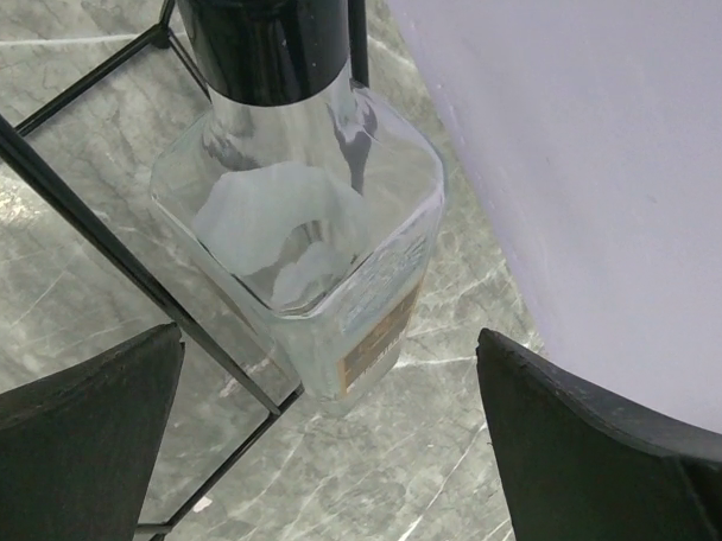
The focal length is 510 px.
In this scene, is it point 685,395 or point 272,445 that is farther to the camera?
point 685,395

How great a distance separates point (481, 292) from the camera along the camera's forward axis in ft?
1.272

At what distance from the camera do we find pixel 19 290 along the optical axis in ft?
0.792

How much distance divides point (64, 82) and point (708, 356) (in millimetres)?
389

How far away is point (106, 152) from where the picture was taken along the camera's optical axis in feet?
0.831

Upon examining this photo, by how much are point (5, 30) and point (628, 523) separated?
291 mm

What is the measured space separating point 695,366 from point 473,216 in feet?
0.566

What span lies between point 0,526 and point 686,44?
0.272 m

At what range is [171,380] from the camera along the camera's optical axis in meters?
0.141

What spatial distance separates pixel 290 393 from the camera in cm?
31.9

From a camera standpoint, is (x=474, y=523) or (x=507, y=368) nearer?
(x=507, y=368)

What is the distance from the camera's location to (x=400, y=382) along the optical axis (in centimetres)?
36.1

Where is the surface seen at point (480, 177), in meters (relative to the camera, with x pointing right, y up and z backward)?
(0.084, 0.066, -0.365)

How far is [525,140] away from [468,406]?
202 mm

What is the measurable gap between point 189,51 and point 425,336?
0.767 feet

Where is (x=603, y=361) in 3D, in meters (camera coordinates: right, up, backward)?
(0.185, -0.069, -0.392)

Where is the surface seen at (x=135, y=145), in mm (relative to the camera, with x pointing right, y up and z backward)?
(-115, 64, -260)

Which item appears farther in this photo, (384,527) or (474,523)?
(474,523)

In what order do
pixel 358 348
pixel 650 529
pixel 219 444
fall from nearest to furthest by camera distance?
pixel 650 529 → pixel 358 348 → pixel 219 444

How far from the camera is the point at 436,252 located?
36.2 cm

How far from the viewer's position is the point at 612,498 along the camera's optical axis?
0.074 meters

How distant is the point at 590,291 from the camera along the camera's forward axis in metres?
0.356

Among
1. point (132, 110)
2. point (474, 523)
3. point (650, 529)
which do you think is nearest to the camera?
point (650, 529)
